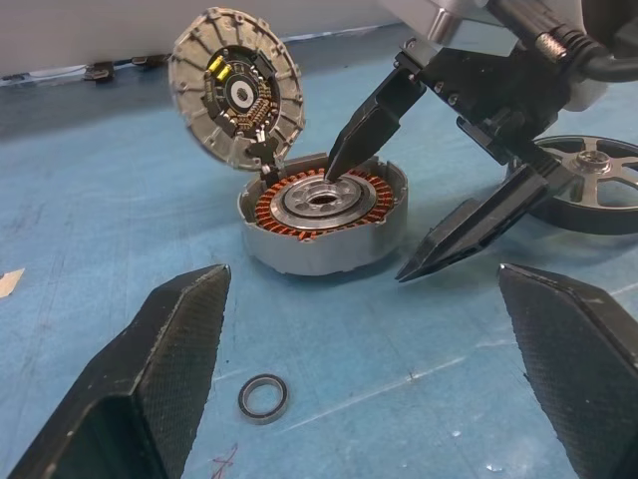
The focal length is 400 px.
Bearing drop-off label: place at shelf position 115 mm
Let me know the depth of the motor housing at (x=324, y=221). Write numbers in words.
=> Twenty-one centimetres
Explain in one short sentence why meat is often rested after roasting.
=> Resting lets the juices redistribute so the meat stays moist when it is cut.
distance from the lid at (x=236, y=96) to the motor housing at (x=324, y=221)? Write numbers in words.
=> Ten centimetres
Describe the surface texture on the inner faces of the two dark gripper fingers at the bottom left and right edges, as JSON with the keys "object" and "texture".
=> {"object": "gripper fingers", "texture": "finely textured grid"}
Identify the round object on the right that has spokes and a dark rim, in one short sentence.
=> It looks like a spoked wheel or pulley.
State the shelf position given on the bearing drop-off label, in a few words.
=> 115 mm
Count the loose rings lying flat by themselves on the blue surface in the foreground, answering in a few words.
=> Just one ring.
